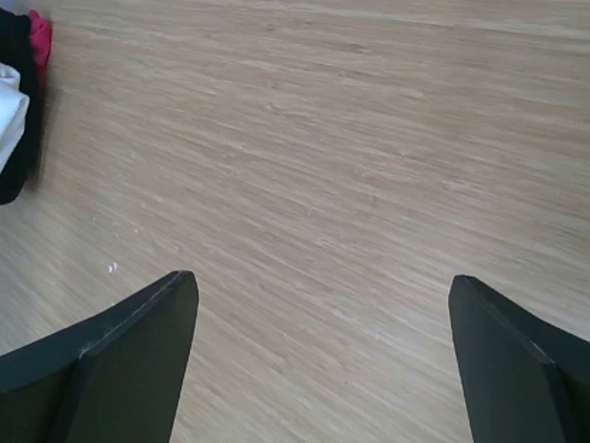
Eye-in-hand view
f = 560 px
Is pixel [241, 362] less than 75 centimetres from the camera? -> Yes.
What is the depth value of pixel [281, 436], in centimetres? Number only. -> 40.5
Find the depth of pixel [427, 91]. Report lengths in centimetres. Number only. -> 32.3
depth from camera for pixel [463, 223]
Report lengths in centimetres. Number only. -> 30.8
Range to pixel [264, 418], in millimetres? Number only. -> 417
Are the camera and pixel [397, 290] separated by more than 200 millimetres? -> Yes.
